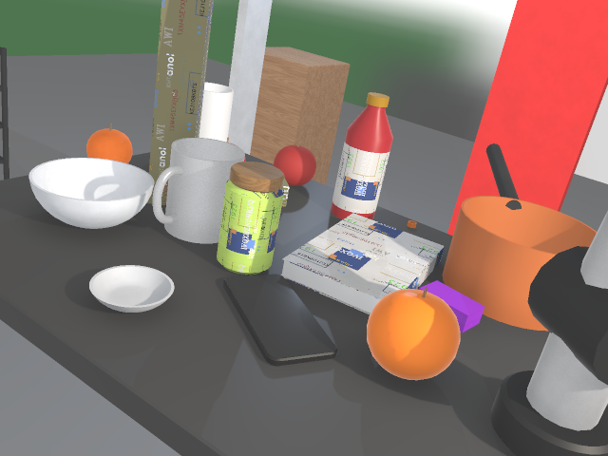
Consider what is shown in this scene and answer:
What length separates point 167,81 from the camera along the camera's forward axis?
73.8 cm

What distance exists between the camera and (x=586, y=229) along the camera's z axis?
2.426 feet

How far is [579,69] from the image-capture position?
1912 mm

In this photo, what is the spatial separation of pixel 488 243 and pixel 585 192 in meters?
4.155

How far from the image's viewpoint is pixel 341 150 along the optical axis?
4247mm

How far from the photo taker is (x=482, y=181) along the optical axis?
2180 mm

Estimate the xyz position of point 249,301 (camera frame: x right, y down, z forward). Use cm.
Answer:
(-5.5, 7.4, 60.8)

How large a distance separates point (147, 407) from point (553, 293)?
32.5 centimetres

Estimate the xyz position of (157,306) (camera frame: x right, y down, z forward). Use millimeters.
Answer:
(-138, 74, 565)

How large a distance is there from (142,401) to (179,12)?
45.5 centimetres

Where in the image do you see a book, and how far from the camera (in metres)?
[362, 262], 0.702 metres

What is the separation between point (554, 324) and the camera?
1.509 feet

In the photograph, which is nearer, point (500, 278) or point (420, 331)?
point (420, 331)

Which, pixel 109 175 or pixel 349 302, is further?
pixel 109 175

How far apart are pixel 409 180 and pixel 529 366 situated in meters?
3.357

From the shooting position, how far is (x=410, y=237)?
79.8 centimetres

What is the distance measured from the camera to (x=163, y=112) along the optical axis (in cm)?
75.4

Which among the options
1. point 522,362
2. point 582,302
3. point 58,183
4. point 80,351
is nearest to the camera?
point 582,302
